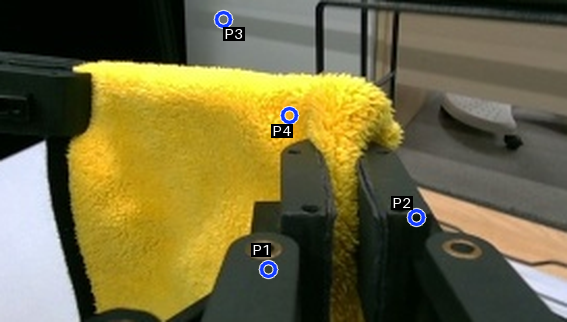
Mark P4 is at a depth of 4.7 in.
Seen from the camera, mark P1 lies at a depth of 2.4 in.
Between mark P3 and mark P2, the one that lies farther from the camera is mark P3.
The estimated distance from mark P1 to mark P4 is 2.5 in.
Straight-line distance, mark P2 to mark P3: 73.0 in.
